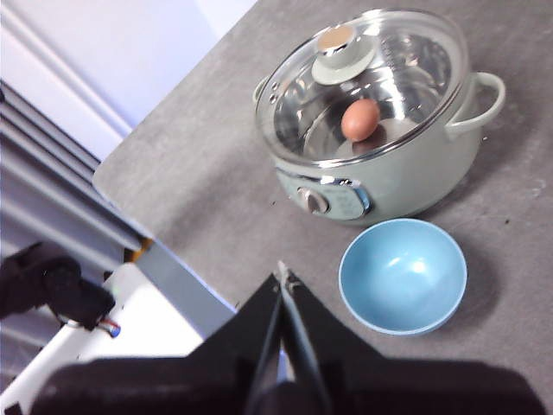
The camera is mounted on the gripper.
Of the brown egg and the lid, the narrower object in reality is the brown egg.
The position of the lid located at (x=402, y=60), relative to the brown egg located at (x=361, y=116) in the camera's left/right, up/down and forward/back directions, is 0.052 m to the right, 0.072 m up and 0.012 m forward.
